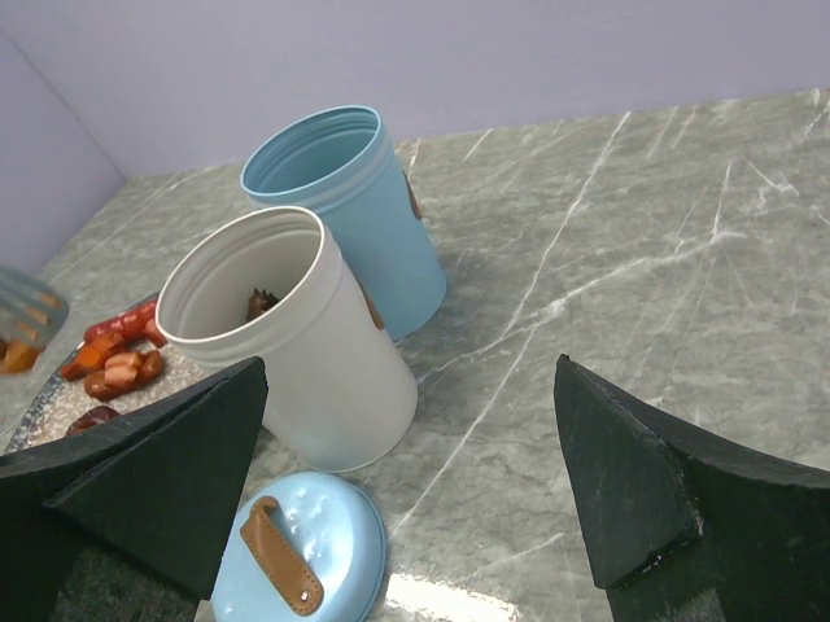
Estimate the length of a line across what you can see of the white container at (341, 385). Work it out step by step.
True size ≈ 18.4 cm
Edges: (203, 239), (401, 437)
Size in pixels = √((401 − 203)² + (437 − 239)²) = 280 px
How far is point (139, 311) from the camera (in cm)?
50.5
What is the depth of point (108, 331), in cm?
49.7
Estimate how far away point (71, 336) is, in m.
0.582
